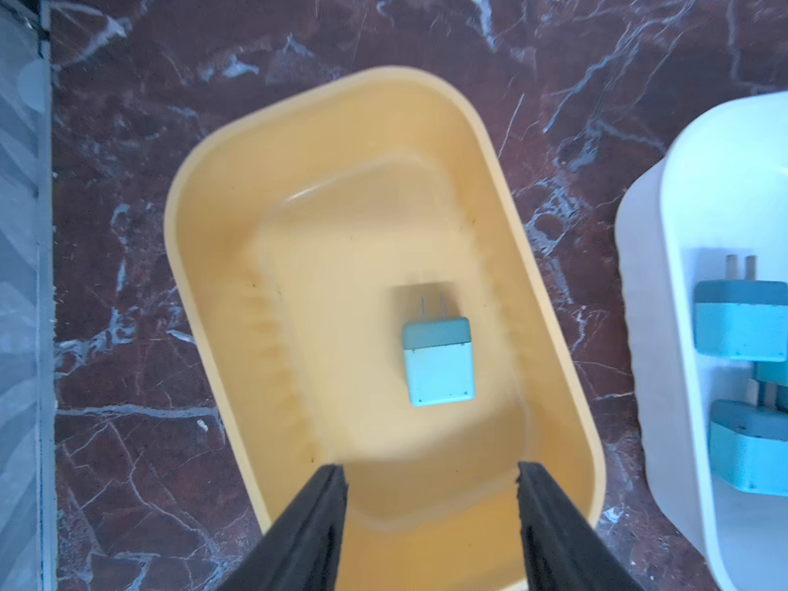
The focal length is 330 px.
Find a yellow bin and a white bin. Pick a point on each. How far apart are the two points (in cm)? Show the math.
Yellow bin: at (341, 212), depth ≈ 22.1 cm
White bin: at (778, 181), depth ≈ 22.4 cm
Offset across the image ≈ 29.6 cm
Depth offset = 22.4 - 22.1 = 0.3 cm
Total distance = sqrt(offset across the image^2 + depth offset^2) = sqrt(29.6^2 + 0.3^2) = 29.6 cm
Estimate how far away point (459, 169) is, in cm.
20.2
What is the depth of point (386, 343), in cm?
22.0
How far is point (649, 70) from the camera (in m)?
0.231
